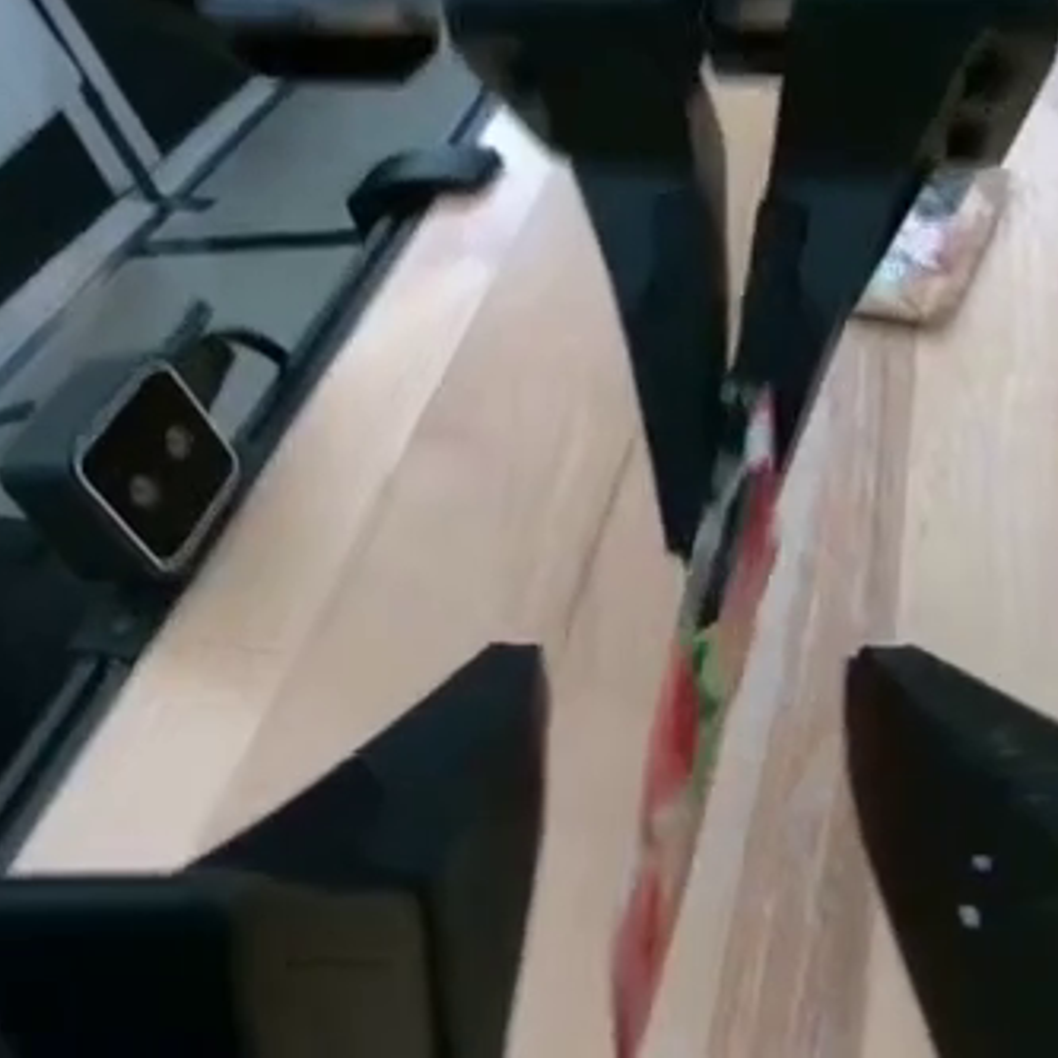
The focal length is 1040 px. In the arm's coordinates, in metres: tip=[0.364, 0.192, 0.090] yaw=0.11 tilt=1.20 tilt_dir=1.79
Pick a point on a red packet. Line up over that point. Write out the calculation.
Red packet: pixel (735, 535)
Spot straight below the gripper: (807, 1002)
Gap right in the picture ≈ 0.005 m (measured in the arm's xy plane; from this camera angle, the point appears left of the landing spot)
Gap up in the picture ≈ 0.023 m
Picture right, in the arm's axes = (cos(yaw), sin(yaw)) = (cos(0.11), sin(0.11)) = (0.994, 0.110)
Picture up, in the arm's axes = (-sin(yaw), cos(yaw)) = (-0.110, 0.994)
Move = gap right × picture right + gap up × picture up = 0.005 × (0.994, 0.110) + 0.023 × (-0.110, 0.994) = (0.002, 0.023) m
New position = tip + move = (0.364, 0.192) + (0.002, 0.023) = (0.366, 0.215) m
Length of the move = √(0.002² + 0.023²) = 0.023 m
Lined up already (within 0.02 m)? 0.023 ≥ 0.02, so no
